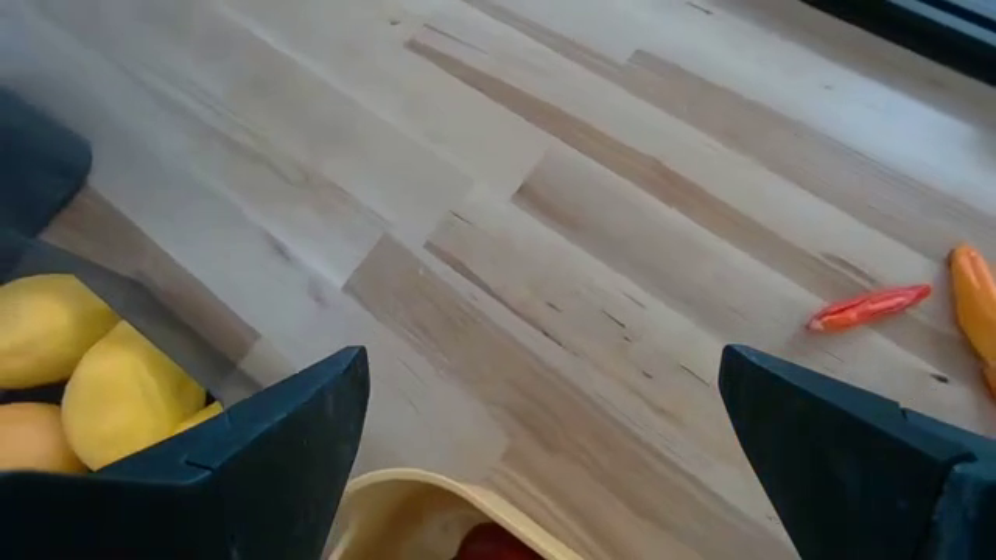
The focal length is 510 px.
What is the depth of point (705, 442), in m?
0.227
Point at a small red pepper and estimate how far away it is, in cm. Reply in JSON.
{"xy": [856, 311], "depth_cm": 22.5}
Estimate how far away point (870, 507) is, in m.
0.069
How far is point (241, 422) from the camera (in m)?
0.071
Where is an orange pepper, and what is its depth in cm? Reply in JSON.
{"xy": [973, 287], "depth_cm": 22.2}
